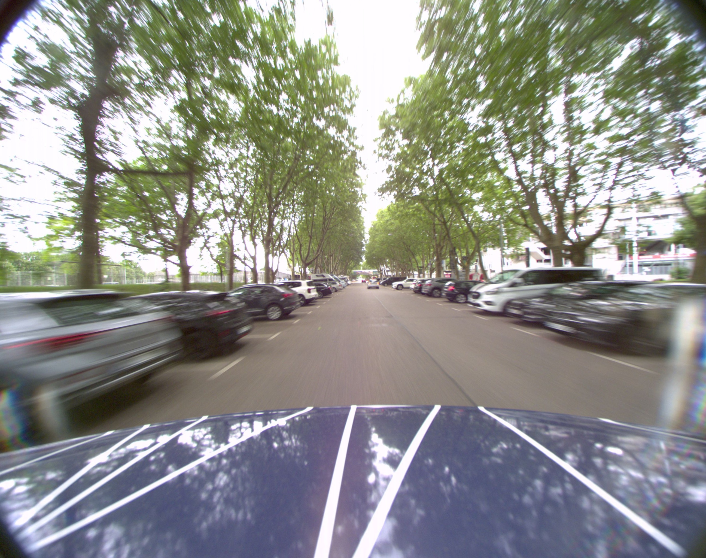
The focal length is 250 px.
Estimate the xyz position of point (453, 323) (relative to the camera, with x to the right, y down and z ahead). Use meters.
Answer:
(3.47, 1.46, 8.70)

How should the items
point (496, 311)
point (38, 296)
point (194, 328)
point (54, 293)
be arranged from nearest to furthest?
point (194, 328)
point (496, 311)
point (38, 296)
point (54, 293)

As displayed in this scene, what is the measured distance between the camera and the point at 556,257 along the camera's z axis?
43.1 feet

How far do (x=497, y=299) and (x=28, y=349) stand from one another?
11240 mm

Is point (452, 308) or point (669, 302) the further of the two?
point (452, 308)

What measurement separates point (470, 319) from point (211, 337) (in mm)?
8474

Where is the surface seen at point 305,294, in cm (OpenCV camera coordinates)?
(-302, 81, 1522)

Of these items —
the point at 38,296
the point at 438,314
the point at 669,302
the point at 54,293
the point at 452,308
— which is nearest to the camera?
the point at 669,302

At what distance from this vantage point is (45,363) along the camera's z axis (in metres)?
2.46

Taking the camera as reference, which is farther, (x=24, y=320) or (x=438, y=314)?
(x=438, y=314)

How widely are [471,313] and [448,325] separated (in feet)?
11.1

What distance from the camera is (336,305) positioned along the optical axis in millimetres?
15915

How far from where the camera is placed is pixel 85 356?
8.89 ft

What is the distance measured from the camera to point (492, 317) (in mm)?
10008

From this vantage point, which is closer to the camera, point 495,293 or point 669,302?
point 669,302

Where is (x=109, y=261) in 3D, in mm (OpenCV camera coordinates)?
(-7597, -612, 7701)

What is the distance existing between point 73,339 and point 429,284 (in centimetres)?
1912

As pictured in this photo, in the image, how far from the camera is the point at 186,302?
16.9 feet

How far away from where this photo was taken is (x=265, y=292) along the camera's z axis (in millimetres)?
10074

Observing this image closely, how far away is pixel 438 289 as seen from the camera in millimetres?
19473

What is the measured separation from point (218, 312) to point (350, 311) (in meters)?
8.12

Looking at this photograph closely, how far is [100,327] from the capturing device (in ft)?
10.8

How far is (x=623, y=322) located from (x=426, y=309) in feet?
25.9
